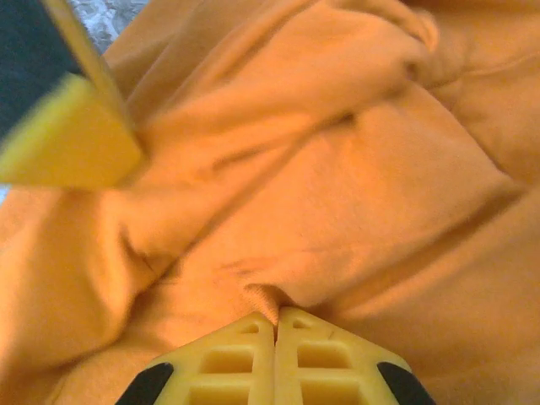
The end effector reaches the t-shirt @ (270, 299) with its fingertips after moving 0.1cm to the left, 1.0cm up and 0.0cm forward.
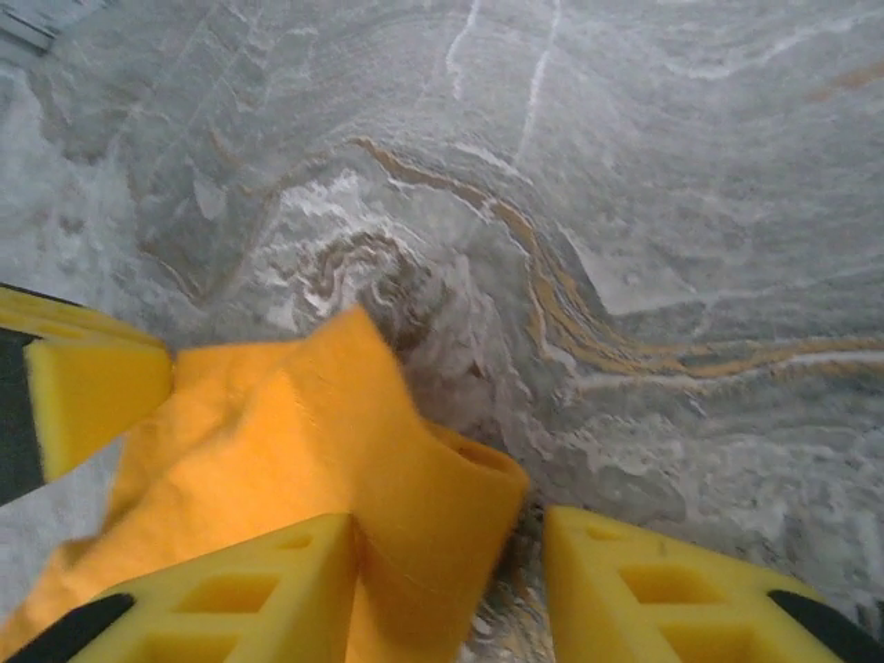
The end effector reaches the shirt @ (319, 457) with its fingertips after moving 2.4cm to the left, 0.7cm up and 1.3cm forward.
